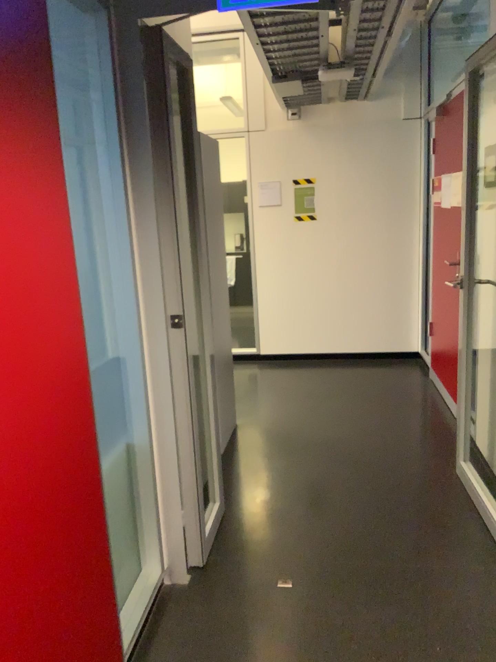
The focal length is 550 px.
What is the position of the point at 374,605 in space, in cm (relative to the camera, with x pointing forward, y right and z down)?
(205, 47, 104)

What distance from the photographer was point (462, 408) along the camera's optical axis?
324 centimetres

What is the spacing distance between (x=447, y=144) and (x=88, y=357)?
6.60 ft

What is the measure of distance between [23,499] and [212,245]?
215cm

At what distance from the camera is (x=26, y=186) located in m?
1.26

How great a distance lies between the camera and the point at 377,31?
300 centimetres

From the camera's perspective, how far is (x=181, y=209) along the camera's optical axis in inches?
82.0

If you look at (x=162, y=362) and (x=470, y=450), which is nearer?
(x=162, y=362)

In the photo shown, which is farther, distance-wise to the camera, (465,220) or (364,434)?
(364,434)

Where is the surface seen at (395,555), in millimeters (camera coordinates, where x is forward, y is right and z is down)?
(2326, 623, 974)

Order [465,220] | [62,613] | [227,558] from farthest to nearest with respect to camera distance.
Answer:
[465,220] > [227,558] > [62,613]

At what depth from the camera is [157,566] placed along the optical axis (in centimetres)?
222

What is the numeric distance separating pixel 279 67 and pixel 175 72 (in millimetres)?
1434

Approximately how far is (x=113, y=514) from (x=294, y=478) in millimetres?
1239

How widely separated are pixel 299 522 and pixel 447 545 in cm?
65

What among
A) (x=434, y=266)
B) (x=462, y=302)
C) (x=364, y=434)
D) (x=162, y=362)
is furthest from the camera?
(x=434, y=266)

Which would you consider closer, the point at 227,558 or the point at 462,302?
the point at 227,558

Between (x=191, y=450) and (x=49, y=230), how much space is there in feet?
3.96

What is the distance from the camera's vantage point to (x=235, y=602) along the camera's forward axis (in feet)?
6.90

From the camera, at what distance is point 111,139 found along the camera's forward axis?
1891 millimetres

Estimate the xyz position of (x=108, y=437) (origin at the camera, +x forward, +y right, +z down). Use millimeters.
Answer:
(2102, -525, 429)

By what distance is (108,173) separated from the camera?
1908mm

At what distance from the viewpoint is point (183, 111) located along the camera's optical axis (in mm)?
2236
